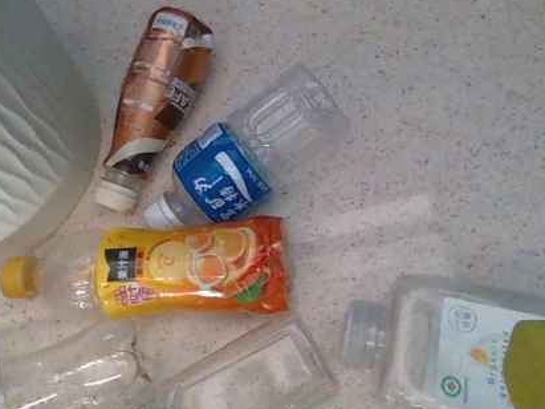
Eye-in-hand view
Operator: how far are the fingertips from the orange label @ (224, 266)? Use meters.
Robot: 0.24
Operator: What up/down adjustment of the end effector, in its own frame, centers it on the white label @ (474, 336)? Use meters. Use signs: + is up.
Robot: -0.16
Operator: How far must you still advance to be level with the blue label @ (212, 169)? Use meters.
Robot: 0.25
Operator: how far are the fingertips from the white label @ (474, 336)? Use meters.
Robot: 0.26
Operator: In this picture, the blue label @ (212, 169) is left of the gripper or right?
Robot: left
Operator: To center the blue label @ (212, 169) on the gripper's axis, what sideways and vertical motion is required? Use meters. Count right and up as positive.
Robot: [-0.02, -0.09]
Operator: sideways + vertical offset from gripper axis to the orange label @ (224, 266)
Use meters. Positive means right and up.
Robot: [-0.01, -0.14]
